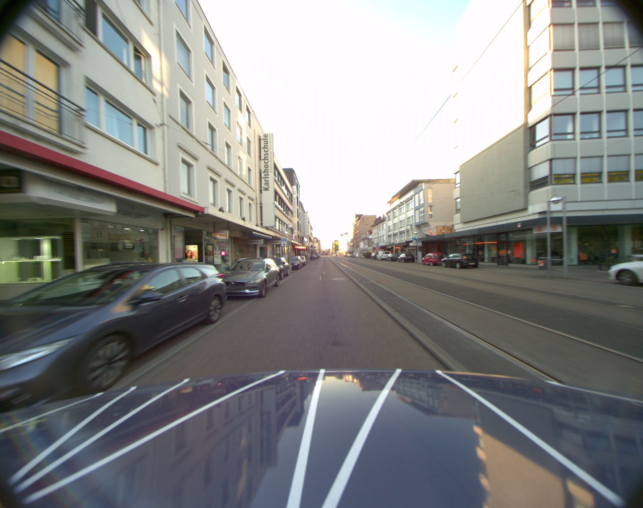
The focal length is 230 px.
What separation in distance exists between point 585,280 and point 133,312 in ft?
58.9

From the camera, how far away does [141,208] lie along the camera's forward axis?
787cm

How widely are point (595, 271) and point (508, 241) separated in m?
6.52

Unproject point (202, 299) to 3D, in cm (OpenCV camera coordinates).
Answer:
(-245, 88, 460)

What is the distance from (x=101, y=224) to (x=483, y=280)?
1695 centimetres

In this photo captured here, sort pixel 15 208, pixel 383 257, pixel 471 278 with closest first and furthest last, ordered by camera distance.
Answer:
pixel 15 208 < pixel 471 278 < pixel 383 257

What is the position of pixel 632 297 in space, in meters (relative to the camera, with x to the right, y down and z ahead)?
(10.53, 1.40, 7.66)

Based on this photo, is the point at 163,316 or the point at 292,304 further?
the point at 292,304

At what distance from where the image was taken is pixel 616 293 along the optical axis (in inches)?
333

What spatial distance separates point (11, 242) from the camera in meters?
6.20

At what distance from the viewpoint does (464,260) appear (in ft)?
66.2

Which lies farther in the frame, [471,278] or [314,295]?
[471,278]

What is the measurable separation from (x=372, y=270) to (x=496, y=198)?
13.9m

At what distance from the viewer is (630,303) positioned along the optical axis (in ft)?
22.3

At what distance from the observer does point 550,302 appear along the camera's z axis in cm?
655

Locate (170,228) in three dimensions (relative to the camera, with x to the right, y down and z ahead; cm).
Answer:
(-669, -123, 995)

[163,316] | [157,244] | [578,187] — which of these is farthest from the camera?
[578,187]

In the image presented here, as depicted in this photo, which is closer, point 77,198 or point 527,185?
point 77,198

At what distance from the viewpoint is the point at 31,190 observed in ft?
14.6

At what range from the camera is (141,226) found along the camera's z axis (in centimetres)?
813

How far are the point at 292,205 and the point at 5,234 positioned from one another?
4285 cm

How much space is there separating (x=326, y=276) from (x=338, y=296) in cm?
783

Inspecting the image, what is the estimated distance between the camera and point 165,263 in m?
9.61
